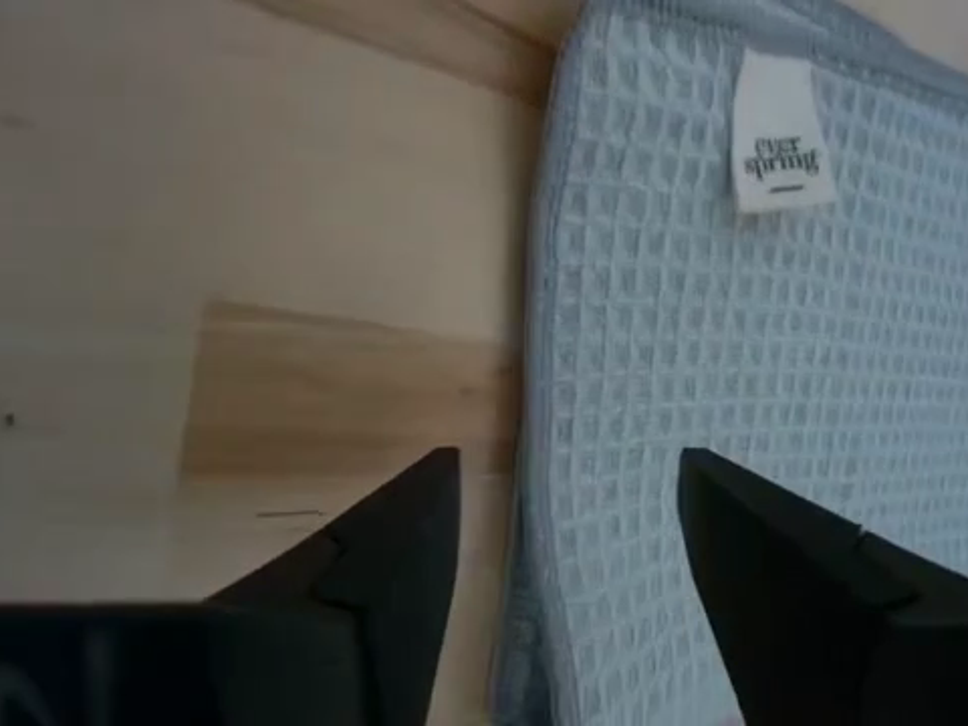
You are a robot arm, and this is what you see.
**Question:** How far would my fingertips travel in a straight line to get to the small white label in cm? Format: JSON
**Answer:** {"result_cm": 9.6}

